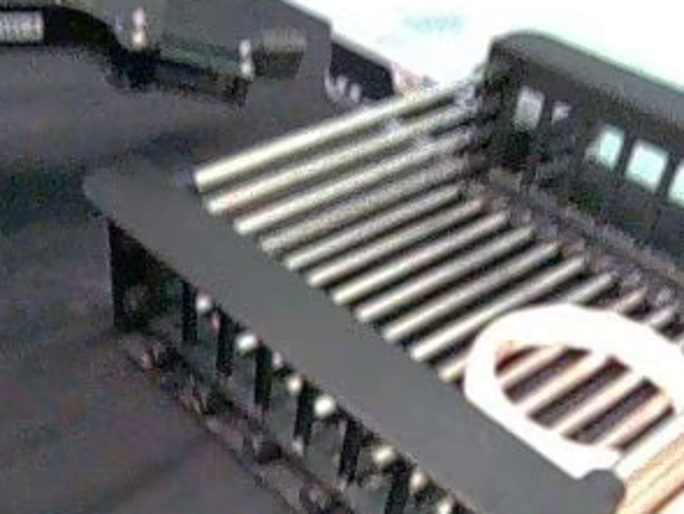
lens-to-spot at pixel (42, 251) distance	432 millimeters.
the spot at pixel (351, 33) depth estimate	606 millimeters.
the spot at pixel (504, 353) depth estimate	383 millimeters.
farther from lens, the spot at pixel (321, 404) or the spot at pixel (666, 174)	The spot at pixel (666, 174).
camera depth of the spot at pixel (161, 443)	337 millimeters.
